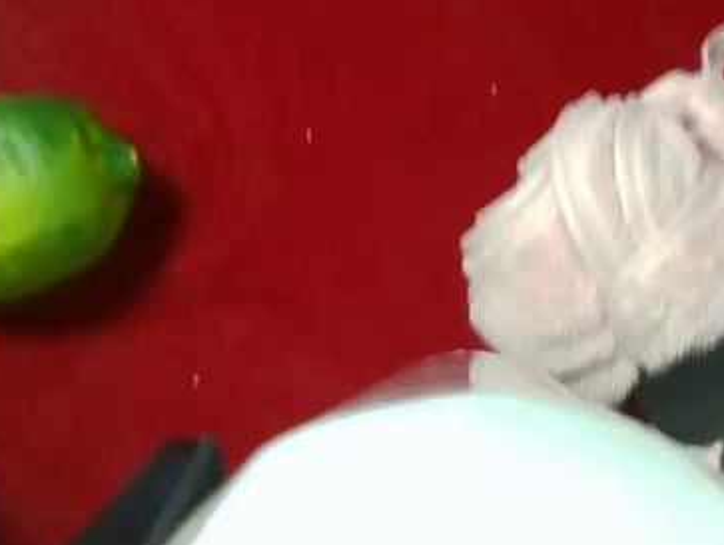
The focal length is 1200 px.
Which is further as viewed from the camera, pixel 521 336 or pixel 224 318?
pixel 224 318

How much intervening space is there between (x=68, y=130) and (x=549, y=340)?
0.527ft

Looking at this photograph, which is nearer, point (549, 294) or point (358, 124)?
point (549, 294)

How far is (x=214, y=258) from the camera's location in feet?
1.367

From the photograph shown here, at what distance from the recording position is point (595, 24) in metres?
0.405

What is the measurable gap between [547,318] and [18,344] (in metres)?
0.190

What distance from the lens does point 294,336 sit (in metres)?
0.414

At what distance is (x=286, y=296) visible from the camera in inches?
16.32

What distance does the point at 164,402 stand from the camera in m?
0.419

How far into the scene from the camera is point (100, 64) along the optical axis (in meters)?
0.421

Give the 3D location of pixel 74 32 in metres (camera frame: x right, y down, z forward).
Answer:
(-0.100, -0.084, 0.422)

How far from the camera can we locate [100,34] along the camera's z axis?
0.421 m

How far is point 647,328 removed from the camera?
0.334 metres

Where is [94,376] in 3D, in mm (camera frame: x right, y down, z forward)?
(-92, 35, 421)

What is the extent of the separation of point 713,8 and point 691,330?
0.129 metres

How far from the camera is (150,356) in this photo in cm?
41.9

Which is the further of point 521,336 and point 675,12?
point 675,12

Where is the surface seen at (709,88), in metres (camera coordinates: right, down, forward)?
(0.102, -0.054, 0.348)

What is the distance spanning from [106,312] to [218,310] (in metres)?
0.039

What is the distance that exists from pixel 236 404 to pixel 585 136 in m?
0.157

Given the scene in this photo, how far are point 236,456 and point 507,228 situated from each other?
0.134m
